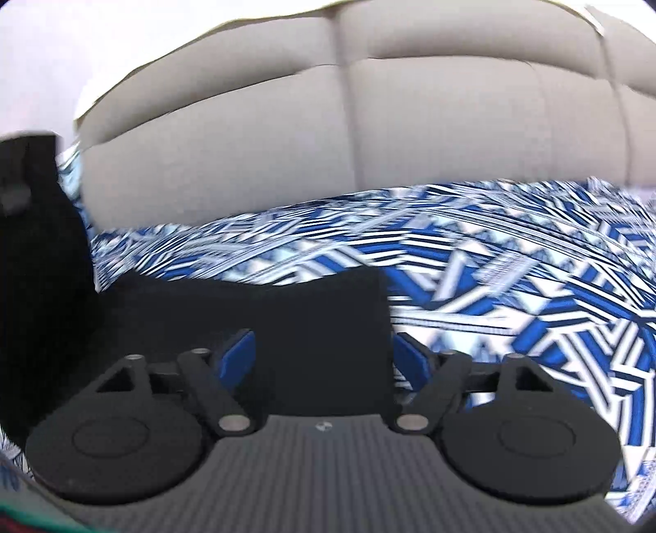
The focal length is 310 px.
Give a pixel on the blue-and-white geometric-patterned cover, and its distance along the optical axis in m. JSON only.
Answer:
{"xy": [513, 287], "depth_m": 0.226}

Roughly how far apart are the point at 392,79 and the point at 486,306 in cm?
39.6

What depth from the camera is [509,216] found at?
1.078ft

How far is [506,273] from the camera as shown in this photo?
243mm

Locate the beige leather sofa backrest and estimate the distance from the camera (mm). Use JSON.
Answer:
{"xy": [287, 131], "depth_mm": 467}

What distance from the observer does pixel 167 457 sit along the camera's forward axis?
0.042 m

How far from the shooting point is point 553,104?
38.2 cm

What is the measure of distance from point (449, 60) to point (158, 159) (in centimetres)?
55.9

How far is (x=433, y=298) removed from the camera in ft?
0.785

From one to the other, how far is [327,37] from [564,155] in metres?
0.480

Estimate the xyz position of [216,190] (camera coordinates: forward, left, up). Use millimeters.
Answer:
(507, 197, 129)

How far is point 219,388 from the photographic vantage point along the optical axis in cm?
7.0

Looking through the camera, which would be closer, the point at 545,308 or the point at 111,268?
the point at 545,308

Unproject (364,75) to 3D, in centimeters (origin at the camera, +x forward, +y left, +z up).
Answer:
(43.8, -6.1, 31.2)

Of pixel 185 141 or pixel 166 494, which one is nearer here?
pixel 166 494

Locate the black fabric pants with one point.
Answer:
(263, 328)

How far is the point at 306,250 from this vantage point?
34.9 centimetres

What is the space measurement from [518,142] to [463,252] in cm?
30.1

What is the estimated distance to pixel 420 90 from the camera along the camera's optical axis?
0.422 metres

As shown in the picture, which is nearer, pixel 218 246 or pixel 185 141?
pixel 218 246
